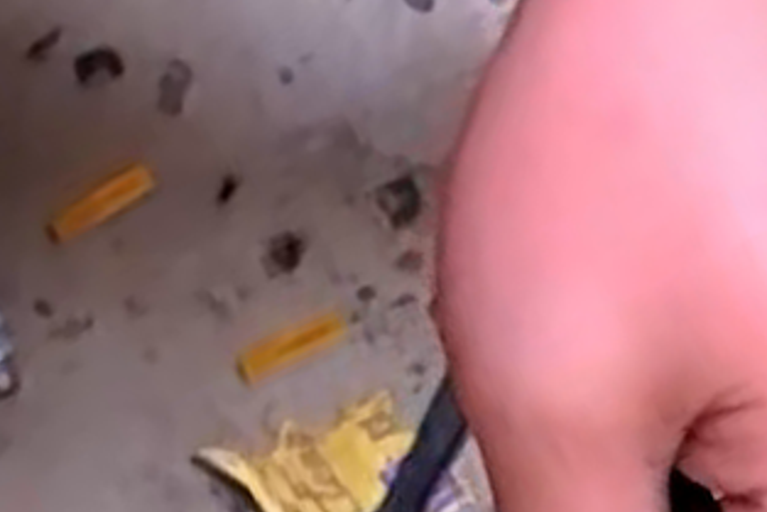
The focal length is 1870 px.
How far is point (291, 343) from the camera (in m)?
0.822
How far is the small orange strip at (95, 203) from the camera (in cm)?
84.0
